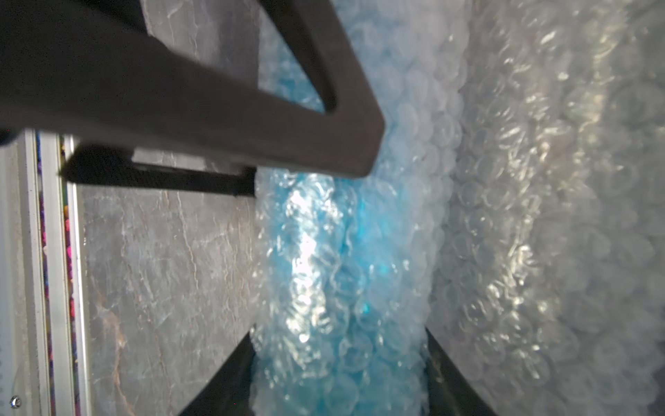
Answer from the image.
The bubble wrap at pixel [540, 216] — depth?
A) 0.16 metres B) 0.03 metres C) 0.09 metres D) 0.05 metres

C

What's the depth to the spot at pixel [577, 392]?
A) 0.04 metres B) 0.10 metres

B

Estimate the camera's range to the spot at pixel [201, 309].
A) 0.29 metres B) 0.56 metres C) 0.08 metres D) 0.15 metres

D

